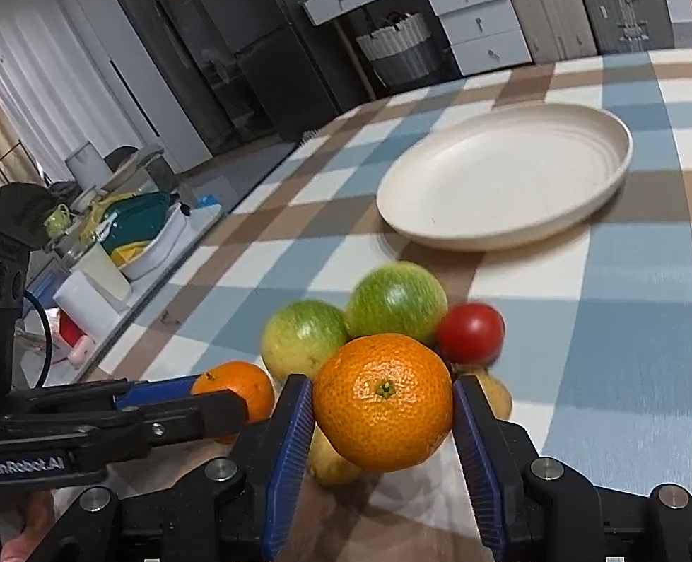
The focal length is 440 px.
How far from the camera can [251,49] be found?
219.2 cm

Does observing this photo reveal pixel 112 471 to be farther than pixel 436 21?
No

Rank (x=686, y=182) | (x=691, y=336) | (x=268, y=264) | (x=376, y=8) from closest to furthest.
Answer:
(x=691, y=336) < (x=686, y=182) < (x=268, y=264) < (x=376, y=8)

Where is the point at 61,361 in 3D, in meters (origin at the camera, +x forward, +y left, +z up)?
(0.767, 0.607, -0.168)

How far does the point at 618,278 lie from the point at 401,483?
0.499ft

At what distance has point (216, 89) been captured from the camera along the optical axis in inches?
105.76

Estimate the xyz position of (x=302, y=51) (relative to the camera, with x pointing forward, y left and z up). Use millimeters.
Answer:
(2069, 252, 1215)

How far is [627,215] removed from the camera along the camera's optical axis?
0.225 m

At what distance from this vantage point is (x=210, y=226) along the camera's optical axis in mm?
907

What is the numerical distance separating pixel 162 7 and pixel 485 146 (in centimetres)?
293.3

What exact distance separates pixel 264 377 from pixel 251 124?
2.897 m

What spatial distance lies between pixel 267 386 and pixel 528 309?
139 millimetres

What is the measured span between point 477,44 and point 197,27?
1.795 metres

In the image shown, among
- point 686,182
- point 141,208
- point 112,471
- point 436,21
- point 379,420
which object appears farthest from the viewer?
point 436,21

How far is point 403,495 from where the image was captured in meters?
0.169

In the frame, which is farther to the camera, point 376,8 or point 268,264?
point 376,8

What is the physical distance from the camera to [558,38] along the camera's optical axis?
1.451 m

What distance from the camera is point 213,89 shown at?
8.871 ft

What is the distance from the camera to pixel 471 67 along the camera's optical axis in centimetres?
177.0

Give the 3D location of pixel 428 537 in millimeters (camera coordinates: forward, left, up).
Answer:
(149, -31, -103)

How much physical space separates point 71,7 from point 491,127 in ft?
12.930

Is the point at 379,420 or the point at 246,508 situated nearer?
the point at 246,508

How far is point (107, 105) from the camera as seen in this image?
3.122 metres
